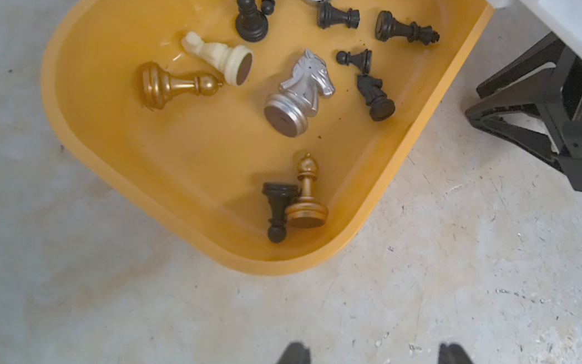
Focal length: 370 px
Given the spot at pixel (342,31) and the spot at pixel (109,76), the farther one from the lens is the spot at pixel (342,31).
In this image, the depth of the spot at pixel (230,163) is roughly 239 mm.
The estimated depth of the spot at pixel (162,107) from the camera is 236 mm.
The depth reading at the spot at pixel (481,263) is 230 mm.
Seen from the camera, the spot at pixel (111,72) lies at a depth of 218 mm.
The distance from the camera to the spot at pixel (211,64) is 237 mm.
